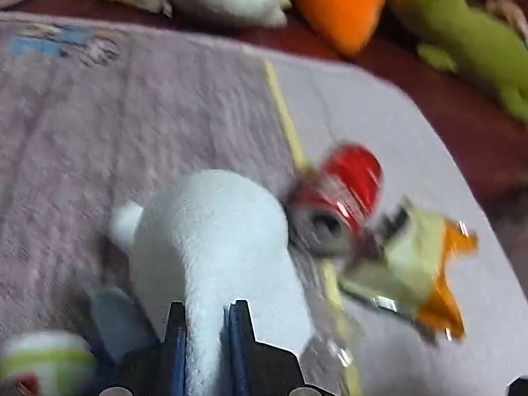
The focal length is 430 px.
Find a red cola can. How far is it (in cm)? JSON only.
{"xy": [331, 205], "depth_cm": 30.0}
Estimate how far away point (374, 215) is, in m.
0.38
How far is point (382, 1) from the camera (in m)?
0.84
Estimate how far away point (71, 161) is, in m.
0.33
